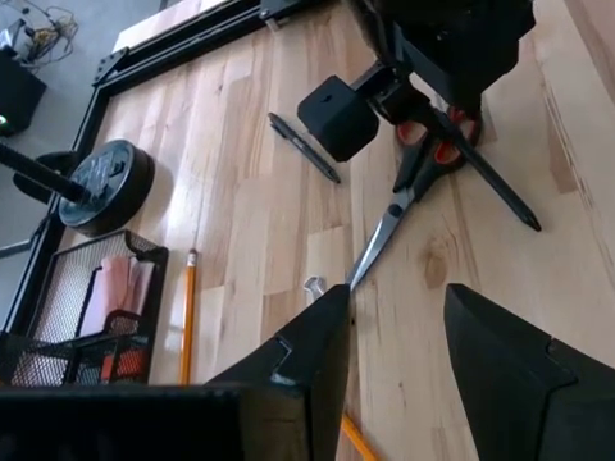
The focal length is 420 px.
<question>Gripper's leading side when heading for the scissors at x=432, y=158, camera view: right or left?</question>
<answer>Right</answer>
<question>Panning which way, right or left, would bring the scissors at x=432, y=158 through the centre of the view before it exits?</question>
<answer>Right</answer>
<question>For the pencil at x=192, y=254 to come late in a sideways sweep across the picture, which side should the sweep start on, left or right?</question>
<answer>Right</answer>
